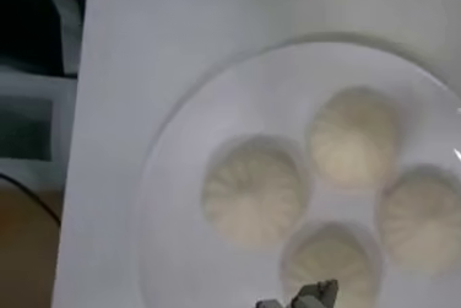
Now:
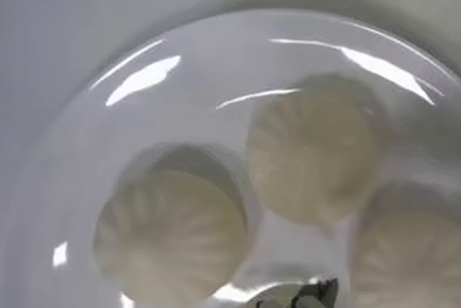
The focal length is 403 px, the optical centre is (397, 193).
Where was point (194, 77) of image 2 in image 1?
[272, 85]
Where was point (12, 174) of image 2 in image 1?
[132, 153]
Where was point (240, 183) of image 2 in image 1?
[299, 161]
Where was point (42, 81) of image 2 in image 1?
[157, 87]
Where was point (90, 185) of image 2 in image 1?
[194, 158]
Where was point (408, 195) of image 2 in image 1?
[418, 172]
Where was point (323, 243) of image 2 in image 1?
[357, 205]
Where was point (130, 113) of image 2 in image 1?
[227, 108]
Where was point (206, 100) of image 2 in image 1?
[278, 101]
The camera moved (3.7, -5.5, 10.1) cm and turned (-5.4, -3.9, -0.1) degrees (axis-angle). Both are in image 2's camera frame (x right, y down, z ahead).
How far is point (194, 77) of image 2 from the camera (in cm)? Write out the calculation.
In image 1: (272, 85)
Lens distortion: small
With the camera's turn undone = (272, 85) rotated by (5.4, 3.9, 0.1) degrees = (298, 45)
Shift in x = 298 - 194 = 104 px
Pixels from centre = 298 - 397 = -99 px
Depth = (focal length * move right - pixels from centre * move ahead) / shift = (403 * 3.7 - (-99) * 10.1) / 104 = (1491.1 - (-999.9)) / 104 = 2491 / 104 = 24.0 cm
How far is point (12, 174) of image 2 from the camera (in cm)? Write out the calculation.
In image 1: (132, 153)
Lens distortion: small
With the camera's turn undone = (132, 153) rotated by (5.4, 3.9, 0.1) degrees = (167, 116)
Shift in x = 167 - 12 = 155 px
Pixels from centre = 167 - 397 = -230 px
Depth = (focal length * move right - pixels from centre * move ahead) / shift = (403 * 3.7 - (-230) * 10.1) / 155 = (1491.1 - (-2323)) / 155 = 3814.1 / 155 = 24.6 cm
